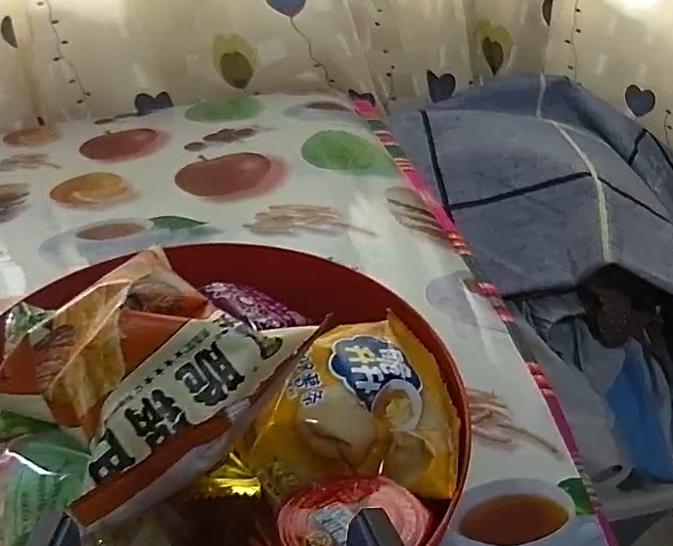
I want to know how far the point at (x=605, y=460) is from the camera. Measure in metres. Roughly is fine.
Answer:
0.48 metres.
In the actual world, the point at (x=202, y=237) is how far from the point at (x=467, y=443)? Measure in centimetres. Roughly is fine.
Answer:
Somewhere around 28 centimetres.
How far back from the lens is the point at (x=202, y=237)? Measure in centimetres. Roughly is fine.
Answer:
Roughly 42 centimetres from the viewpoint.
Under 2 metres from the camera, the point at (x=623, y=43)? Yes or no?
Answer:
Yes
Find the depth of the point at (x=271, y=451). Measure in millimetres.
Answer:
Somewhere near 193 millimetres.
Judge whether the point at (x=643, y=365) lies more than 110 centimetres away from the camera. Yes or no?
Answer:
No
